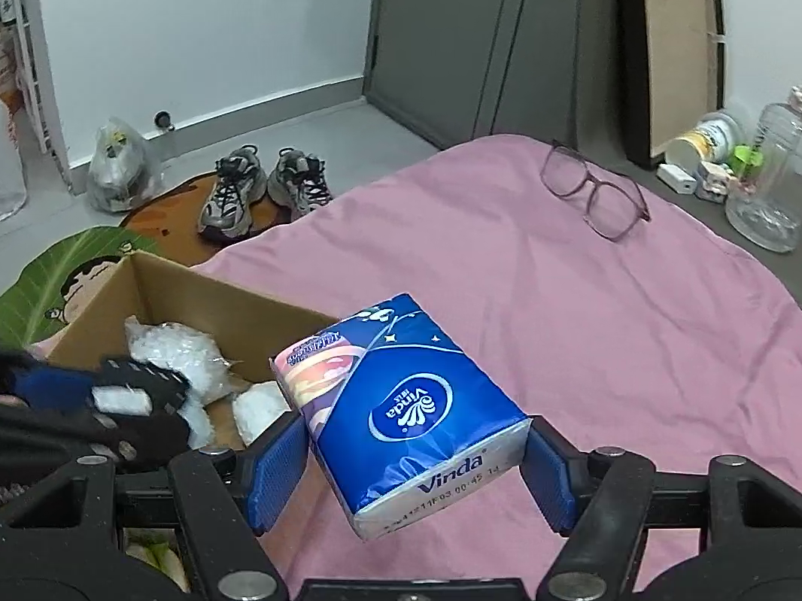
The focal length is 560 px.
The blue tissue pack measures 0.05 m across.
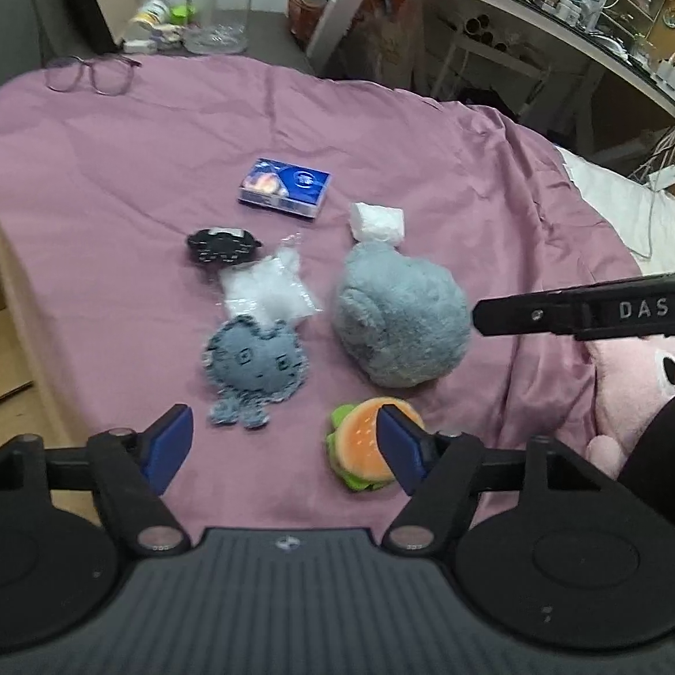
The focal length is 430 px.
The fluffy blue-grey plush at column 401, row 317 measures 0.09 m across.
